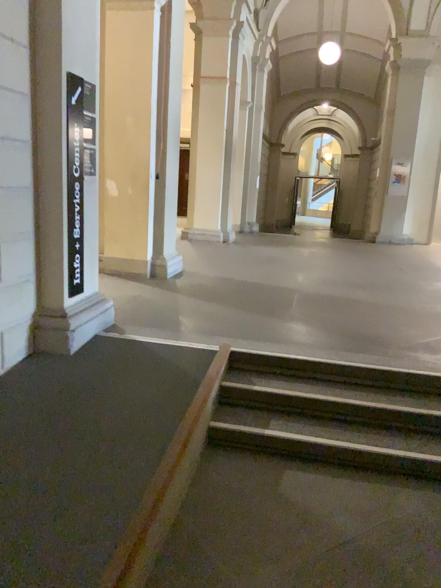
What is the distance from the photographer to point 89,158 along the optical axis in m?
3.49

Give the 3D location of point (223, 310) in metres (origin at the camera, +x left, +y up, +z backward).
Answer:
(-0.03, -0.21, -4.54)

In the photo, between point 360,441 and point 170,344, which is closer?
point 360,441

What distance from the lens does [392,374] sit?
11.1 feet

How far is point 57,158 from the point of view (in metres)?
3.22

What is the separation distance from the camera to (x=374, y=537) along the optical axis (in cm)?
230

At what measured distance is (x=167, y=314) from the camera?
431 centimetres

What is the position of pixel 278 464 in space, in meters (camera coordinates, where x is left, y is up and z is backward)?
(-0.34, -1.02, -2.83)

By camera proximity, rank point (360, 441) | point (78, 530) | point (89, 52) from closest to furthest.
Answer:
point (78, 530), point (360, 441), point (89, 52)

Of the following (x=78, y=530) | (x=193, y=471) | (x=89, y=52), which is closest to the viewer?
(x=78, y=530)

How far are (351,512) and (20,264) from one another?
2.41 meters

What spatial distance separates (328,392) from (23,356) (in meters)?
2.03

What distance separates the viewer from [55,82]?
3.13 meters

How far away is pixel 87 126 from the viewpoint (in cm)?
342

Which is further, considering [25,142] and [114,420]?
[25,142]

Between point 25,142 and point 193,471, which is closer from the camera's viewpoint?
point 193,471

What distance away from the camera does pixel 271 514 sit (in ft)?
7.88

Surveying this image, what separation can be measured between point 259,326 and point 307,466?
1.51m

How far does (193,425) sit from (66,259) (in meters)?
1.53

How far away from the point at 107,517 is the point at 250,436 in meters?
1.22

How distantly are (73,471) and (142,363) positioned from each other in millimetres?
1143

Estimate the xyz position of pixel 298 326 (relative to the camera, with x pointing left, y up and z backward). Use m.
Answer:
(-0.68, -0.33, -4.23)

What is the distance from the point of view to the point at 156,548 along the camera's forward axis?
6.71 feet
